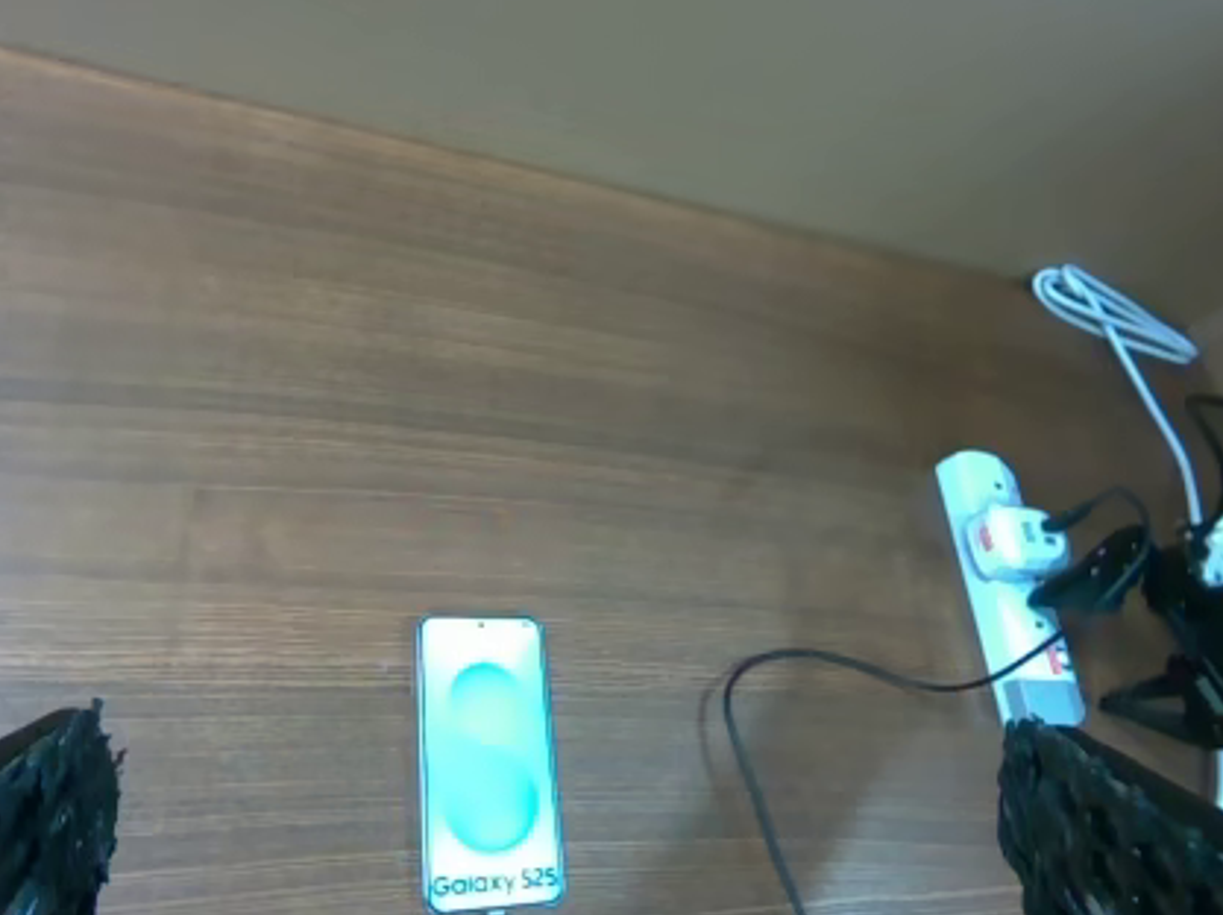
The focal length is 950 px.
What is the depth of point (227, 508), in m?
0.504
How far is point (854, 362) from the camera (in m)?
0.758
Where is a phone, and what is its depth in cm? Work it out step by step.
Position in the image: (491, 799)
Edges: (421, 765), (552, 759)
Apparent size = sqrt((552 - 421)^2 + (765 - 759)^2) = 131 px
Real size ≈ 6.9 cm
Distance from the camera = focal length * real size / apparent size = 950 * 6.9 / 131 = 50.0 cm
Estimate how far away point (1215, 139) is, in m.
0.747
